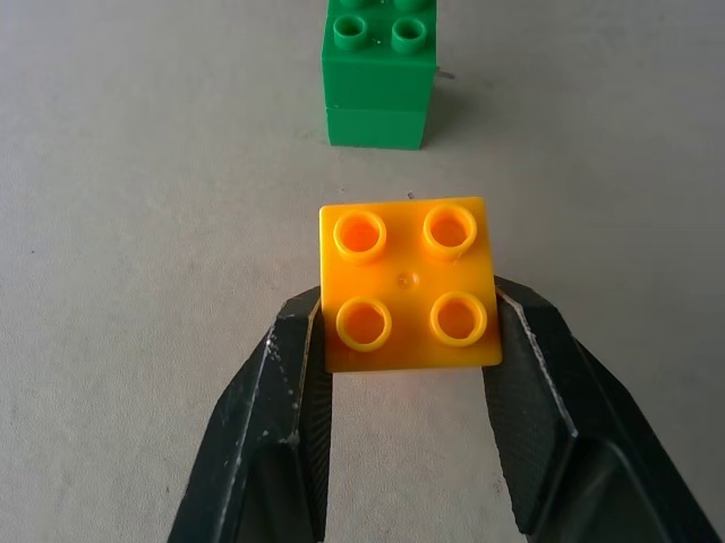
What's the depth of the point at (262, 208) in this frame? (in mm) Answer: 138
Where along the depth axis is the point at (86, 264), counting from the camera? (in mm) Answer: 132
Is the point at (189, 250) nearer to the point the photo was taken from than the point at (9, 80)? Yes or no? Answer: yes
hey which is further back, the point at (428, 499) or the point at (629, 398) Answer: point at (428, 499)
distance camera the point at (53, 154)
(in mm) Answer: 146
How far apart, point to point, are the point at (629, 398) and the point at (262, 208)? (in mm) Answer: 109
